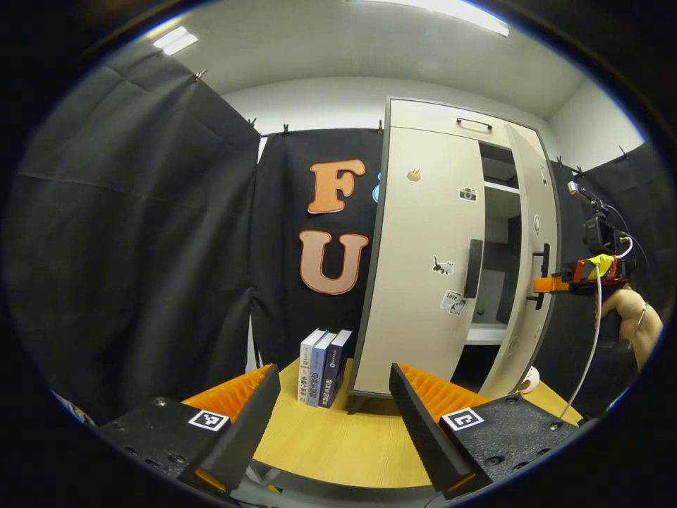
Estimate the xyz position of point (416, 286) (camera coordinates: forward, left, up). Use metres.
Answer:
(0.481, -0.176, -0.081)

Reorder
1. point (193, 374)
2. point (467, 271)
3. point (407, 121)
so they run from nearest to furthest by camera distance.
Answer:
point (467, 271), point (407, 121), point (193, 374)

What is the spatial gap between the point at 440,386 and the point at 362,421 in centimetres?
59.9

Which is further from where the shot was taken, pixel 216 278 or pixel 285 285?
pixel 285 285

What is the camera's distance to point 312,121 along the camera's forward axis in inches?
44.65

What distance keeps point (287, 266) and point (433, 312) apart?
801mm

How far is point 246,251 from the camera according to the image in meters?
1.061

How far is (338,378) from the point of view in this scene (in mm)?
575

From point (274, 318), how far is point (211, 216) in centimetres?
65.8

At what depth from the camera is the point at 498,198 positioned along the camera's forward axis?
53.3cm

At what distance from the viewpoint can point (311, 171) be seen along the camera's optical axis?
108.2 centimetres

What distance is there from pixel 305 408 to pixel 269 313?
25.71 inches

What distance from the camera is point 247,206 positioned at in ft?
3.449

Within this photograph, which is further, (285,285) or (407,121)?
(285,285)

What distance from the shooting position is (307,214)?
1078 millimetres

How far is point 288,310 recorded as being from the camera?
1.114 m

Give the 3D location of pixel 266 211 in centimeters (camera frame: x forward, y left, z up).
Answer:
(109.6, 37.0, 25.0)

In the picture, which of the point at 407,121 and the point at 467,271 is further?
the point at 407,121

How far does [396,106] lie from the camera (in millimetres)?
519

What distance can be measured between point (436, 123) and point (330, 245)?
73.1cm

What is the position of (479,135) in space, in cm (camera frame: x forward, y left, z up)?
(46.4, -39.9, 38.5)

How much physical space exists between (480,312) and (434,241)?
0.506 m

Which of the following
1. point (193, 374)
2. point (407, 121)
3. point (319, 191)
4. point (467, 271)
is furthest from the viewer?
point (319, 191)
